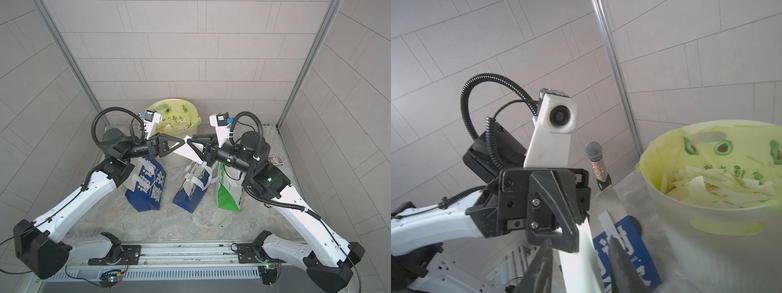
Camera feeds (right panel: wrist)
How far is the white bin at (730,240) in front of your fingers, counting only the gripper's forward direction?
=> 123 mm
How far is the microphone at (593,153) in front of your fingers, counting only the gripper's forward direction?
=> 361 mm
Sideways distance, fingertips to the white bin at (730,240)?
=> Right by 235 mm
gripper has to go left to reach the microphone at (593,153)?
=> No
